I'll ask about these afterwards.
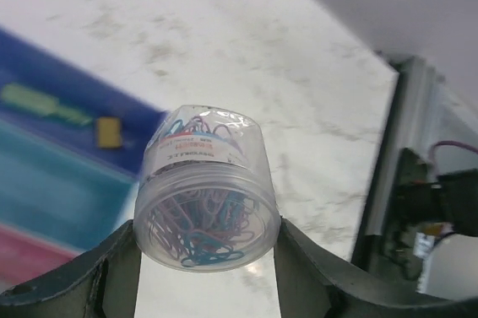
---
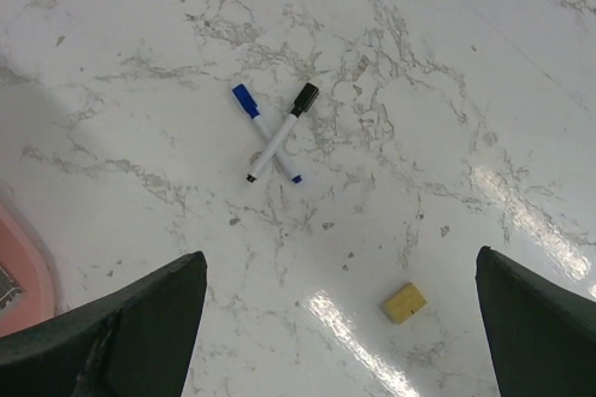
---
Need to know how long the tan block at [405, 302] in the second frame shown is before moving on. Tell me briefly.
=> Probably 3.8cm.
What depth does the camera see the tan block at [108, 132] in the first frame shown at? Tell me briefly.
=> Close to 34.7cm.
